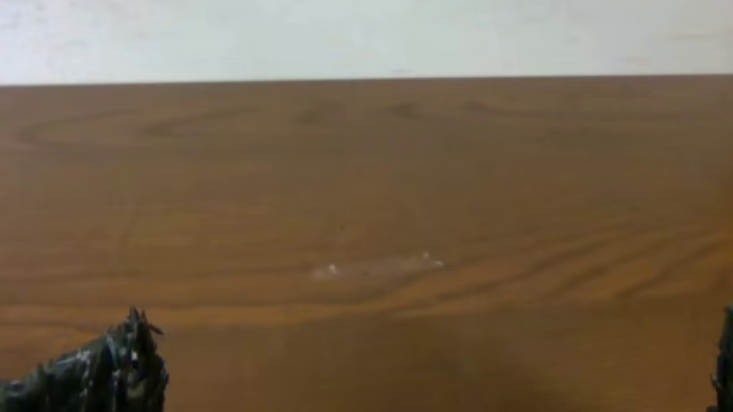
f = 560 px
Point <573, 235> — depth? 386 millimeters.
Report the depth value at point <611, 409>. 271 millimeters.
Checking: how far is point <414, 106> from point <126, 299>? 319 millimeters.
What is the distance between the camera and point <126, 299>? 347 millimeters.
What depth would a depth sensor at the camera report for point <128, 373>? 92 millimeters.
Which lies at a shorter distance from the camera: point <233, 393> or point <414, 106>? Point <233, 393>.
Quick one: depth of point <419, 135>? 507 millimeters.
